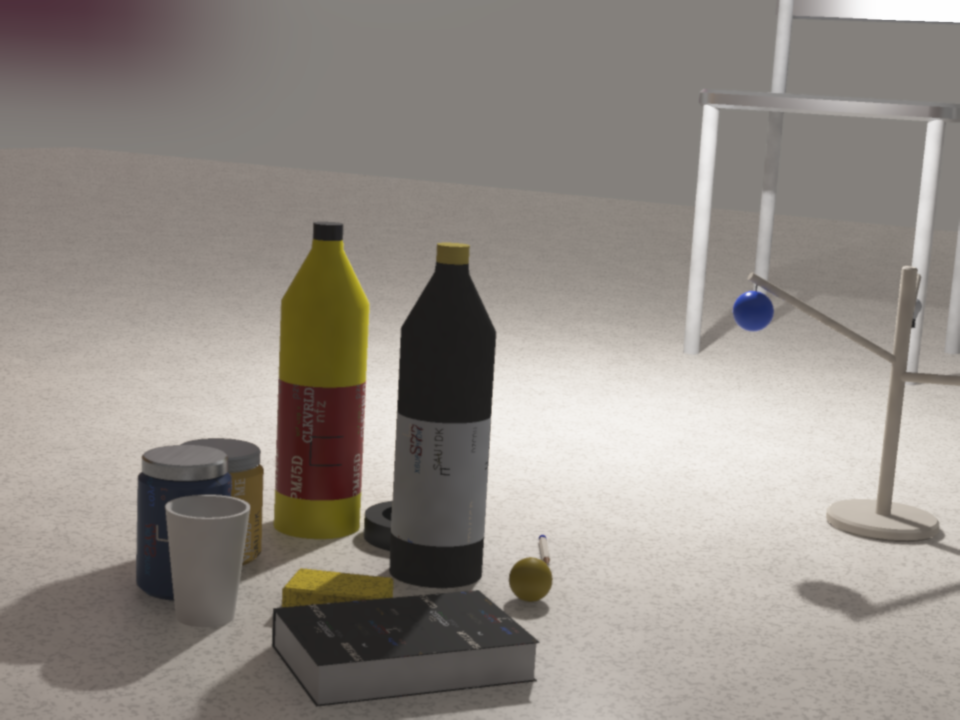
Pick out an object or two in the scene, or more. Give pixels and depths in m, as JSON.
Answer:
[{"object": "cup", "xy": [206, 556], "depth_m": 1.238}, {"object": "bottle", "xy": [321, 394], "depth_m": 1.479}]

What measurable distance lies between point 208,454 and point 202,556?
0.122m

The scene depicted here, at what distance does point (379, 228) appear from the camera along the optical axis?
14.594 ft

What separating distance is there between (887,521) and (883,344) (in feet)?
4.307

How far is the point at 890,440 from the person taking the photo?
164.2cm

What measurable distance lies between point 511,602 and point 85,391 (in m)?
0.955

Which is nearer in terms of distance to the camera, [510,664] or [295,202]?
[510,664]

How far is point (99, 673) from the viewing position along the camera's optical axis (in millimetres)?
1151

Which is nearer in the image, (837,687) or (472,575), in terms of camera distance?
(837,687)

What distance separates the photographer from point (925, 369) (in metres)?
2.649

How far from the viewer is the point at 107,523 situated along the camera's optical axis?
1.518 metres

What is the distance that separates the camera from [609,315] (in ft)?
10.012

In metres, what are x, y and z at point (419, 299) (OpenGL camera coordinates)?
(-0.055, 0.055, -1.370)

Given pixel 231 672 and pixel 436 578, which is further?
pixel 436 578

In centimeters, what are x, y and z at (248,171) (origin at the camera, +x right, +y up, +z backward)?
(-98.2, 80.0, -641.7)

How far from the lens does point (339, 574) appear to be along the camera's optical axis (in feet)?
4.360

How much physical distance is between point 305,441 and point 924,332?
1.915 m

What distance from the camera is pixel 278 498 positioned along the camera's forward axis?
1.520 metres
